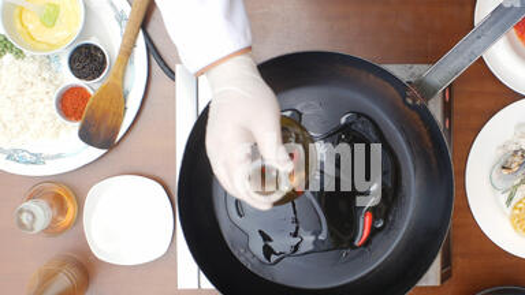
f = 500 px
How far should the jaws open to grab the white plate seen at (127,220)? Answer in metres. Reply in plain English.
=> The white plate seen at (127,220) is roughly 0.116 m across.
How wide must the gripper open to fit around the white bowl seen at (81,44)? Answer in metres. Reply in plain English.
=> In reality, the white bowl seen at (81,44) is 0.053 m wide.
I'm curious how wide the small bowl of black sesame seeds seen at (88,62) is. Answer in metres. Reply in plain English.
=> A gripper closing on the small bowl of black sesame seeds seen at (88,62) needs an opening of about 0.050 m.
